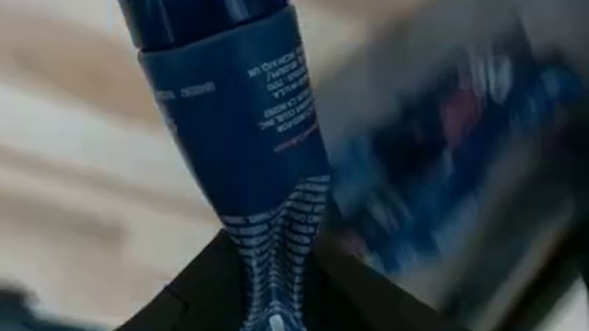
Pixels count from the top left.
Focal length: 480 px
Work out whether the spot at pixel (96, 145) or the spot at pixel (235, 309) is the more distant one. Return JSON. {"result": "spot at pixel (96, 145)"}
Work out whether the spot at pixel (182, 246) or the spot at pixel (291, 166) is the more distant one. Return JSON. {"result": "spot at pixel (182, 246)"}
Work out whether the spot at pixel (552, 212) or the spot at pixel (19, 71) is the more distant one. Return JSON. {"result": "spot at pixel (552, 212)"}
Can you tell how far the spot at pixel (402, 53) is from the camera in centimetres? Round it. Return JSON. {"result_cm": 28}
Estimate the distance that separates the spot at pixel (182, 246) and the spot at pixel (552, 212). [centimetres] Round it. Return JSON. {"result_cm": 22}
